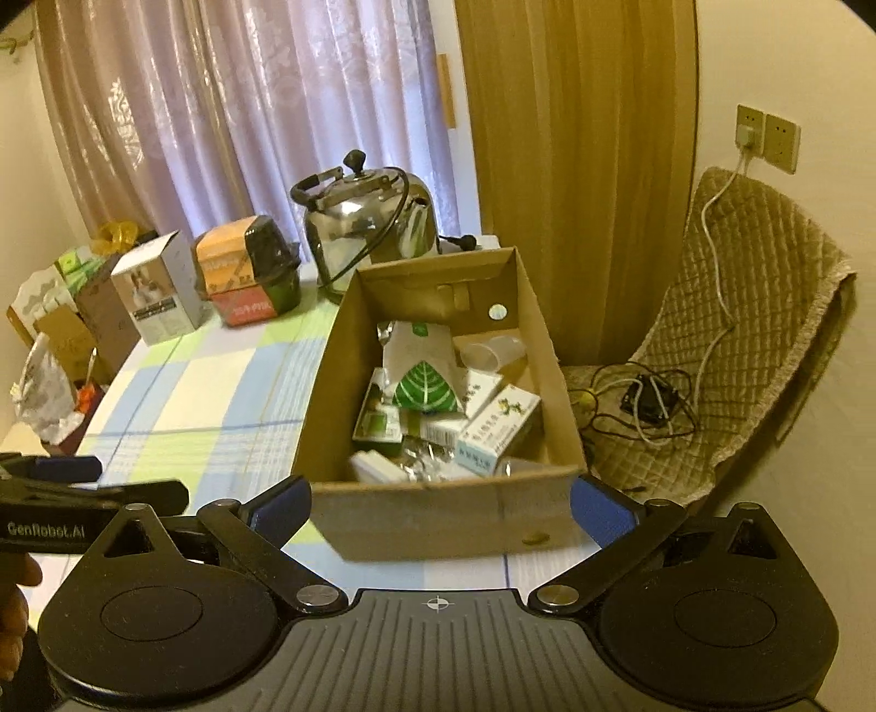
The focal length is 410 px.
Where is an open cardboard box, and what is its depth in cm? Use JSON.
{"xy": [438, 518], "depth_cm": 29.4}
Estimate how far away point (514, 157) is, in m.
0.707
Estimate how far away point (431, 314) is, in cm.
56.1
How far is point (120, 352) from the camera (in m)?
1.178
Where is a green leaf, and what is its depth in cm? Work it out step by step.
Position in the image: (421, 377)
Endpoints: (403, 375), (441, 413)
Span in pixels = sqrt((441 - 403)^2 + (413 - 375)^2) = 54 px
Actual span ≈ 5.3 cm
Distance = focal length * actual span / span in pixels = 410 * 5.3 / 54 = 40.2 cm
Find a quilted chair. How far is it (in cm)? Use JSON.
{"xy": [750, 340], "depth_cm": 55.0}
